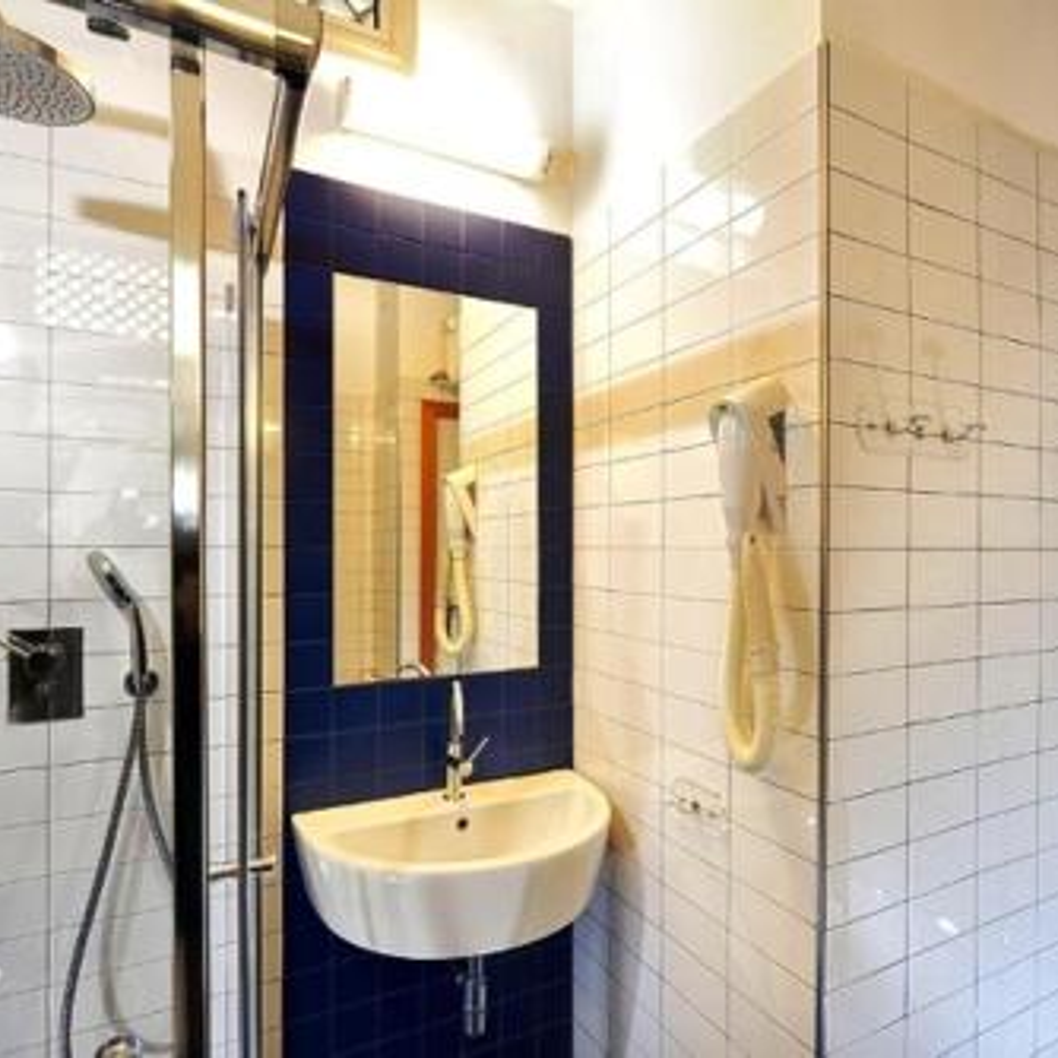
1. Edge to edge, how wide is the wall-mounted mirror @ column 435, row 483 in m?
0.37 metres.
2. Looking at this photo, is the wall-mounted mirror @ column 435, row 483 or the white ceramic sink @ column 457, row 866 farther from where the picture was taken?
The wall-mounted mirror.
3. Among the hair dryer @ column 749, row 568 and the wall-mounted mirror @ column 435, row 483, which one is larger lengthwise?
The wall-mounted mirror.
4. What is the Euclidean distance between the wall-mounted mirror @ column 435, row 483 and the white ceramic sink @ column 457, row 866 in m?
0.67 metres.
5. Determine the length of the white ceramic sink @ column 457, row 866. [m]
0.45 metres.
